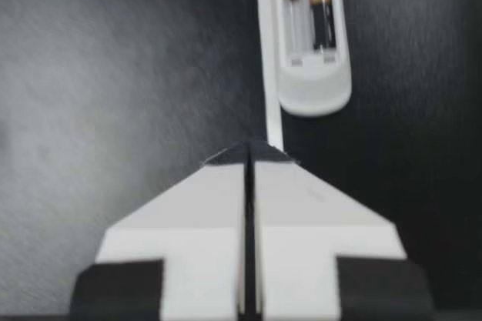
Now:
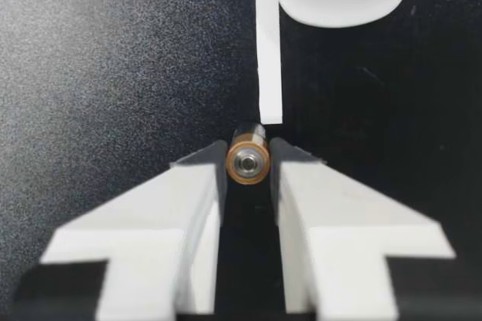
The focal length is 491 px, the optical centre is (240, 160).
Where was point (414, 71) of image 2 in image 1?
[362, 140]
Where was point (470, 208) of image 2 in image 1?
[409, 226]
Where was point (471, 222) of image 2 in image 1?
[411, 236]
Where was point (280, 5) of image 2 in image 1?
[280, 103]
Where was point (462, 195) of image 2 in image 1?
[402, 217]
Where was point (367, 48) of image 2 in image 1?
[333, 127]
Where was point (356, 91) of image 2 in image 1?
[328, 153]
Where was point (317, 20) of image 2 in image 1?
[301, 110]
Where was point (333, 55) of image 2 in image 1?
[312, 131]
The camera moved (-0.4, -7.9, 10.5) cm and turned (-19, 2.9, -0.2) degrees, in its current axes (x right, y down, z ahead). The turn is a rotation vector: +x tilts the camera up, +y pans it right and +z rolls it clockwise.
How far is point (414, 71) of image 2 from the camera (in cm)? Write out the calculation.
Match in image 1: (362, 140)
Lens distortion: small
Without the rotation = (362, 140) rotated by (19, -2.9, 0.2) degrees = (344, -30)
Parallax in y = -30 - 71 = -101 px
Pixels from centre = -30 - 160 = -190 px
Depth = (focal length * move down - pixels from centre * move ahead) / parallax = (491 * (-7.9) - (-190) * 10.5) / (-101) = (-3878.9 - (-1995)) / (-101) = -1883.9 / (-101) = 18.7 cm
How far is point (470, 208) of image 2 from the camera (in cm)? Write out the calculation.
Match in image 1: (409, 226)
Lens distortion: small
Without the rotation = (409, 226) rotated by (19, -2.9, 0.2) degrees = (383, 62)
Parallax in y = 62 - 208 = -146 px
Pixels from centre = 62 - 160 = -98 px
Depth = (focal length * move down - pixels from centre * move ahead) / parallax = (491 * (-7.9) - (-98) * 10.5) / (-146) = (-3878.9 - (-1029)) / (-146) = -2849.9 / (-146) = 19.5 cm
